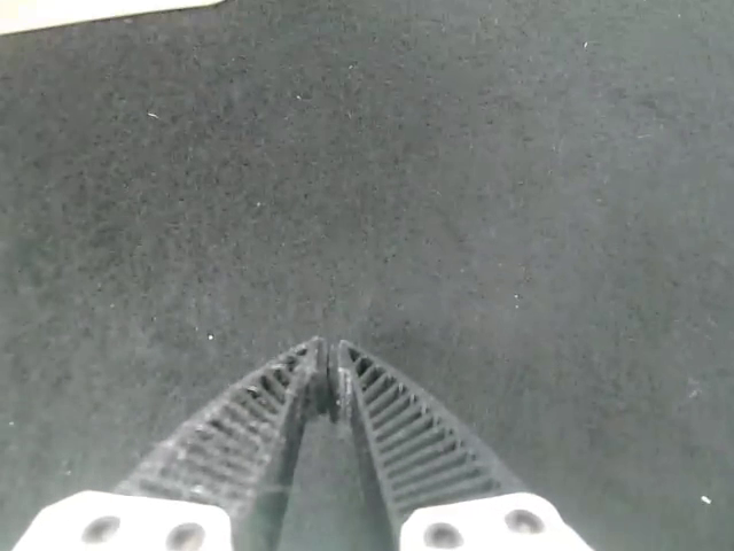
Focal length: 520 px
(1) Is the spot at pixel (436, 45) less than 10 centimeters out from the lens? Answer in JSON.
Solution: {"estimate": false}
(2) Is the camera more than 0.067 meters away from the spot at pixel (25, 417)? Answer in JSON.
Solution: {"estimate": true}
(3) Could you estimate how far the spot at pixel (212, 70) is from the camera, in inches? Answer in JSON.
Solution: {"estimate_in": 7.3}
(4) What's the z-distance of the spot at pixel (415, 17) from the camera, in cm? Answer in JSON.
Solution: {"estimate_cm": 19.9}
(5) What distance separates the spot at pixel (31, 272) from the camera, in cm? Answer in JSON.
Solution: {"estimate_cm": 16.1}
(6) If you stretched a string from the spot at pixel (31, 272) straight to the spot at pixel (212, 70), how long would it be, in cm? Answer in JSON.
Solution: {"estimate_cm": 9.0}
